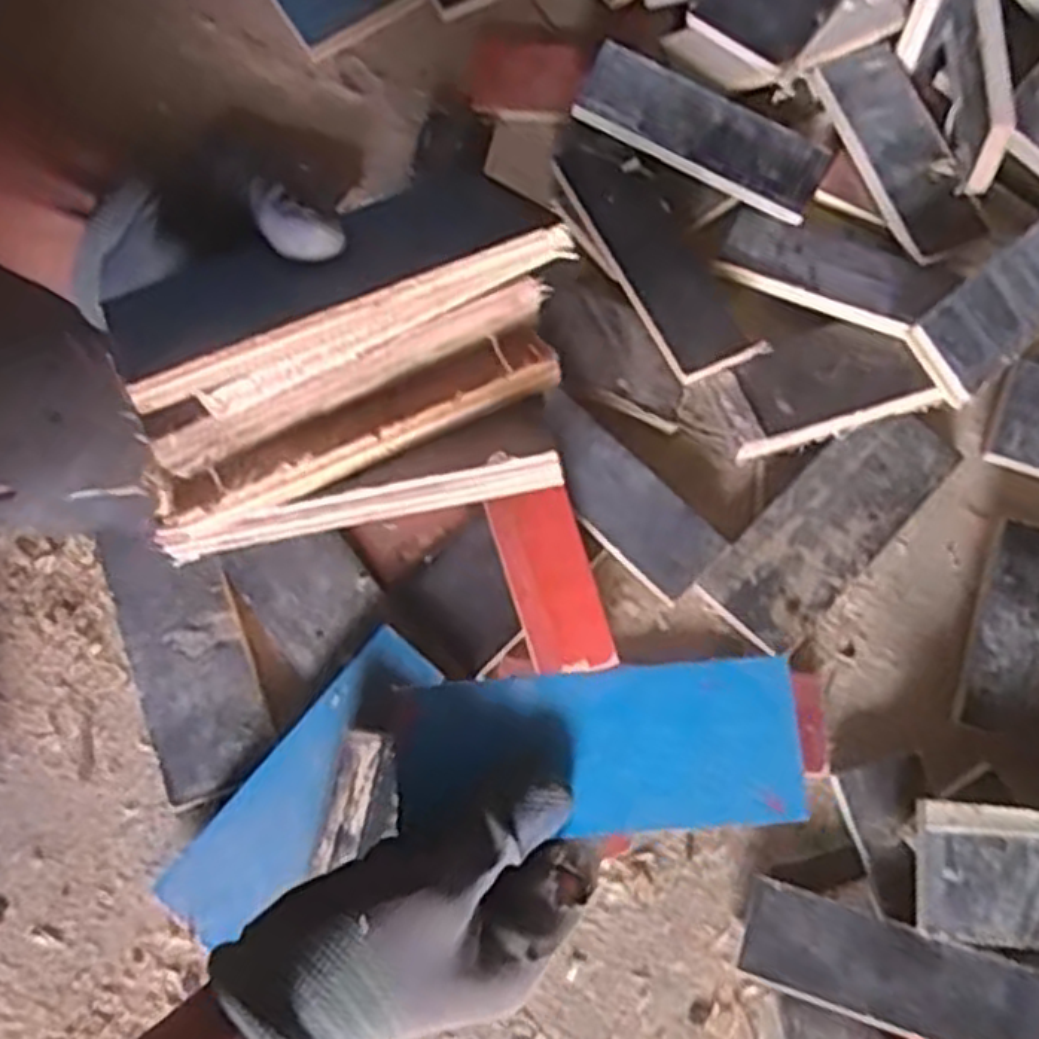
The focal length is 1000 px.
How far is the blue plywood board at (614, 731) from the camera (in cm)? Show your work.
Edges: (397, 765), (800, 739)
Physical span ≈ 15.5 cm
Apparent span = √((800 - 397)² + (765 - 739)²) = 404 px
Depth = focal length × physical span / apparent span = 1000 × 15.5 / 404 = 38.4 cm
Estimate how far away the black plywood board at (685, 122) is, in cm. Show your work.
Edges: (584, 77), (814, 192)
Physical span ≈ 15.6 cm
Apparent span = √((814 - 584)² + (192 - 77)²) = 257 px
Depth = focal length × physical span / apparent span = 1000 × 15.6 / 257 = 60.7 cm
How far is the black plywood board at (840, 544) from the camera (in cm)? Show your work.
Edges: (928, 424), (735, 627)
Physical span ≈ 15.7 cm
Apparent span = √((928 - 735)² + (627 - 424)²) = 280 px
Depth = focal length × physical span / apparent span = 1000 × 15.7 / 280 = 56.1 cm
